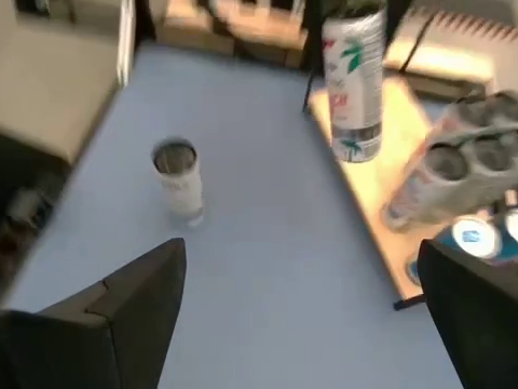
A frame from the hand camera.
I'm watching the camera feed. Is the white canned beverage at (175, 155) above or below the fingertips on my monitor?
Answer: Above.
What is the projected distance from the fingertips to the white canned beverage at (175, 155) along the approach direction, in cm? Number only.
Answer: 32.4
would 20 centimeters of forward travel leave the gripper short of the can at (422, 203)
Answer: Yes.
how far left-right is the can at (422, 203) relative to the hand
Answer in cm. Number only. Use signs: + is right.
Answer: 17.6
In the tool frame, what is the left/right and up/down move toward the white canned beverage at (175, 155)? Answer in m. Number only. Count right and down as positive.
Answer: -0.134, 0.048
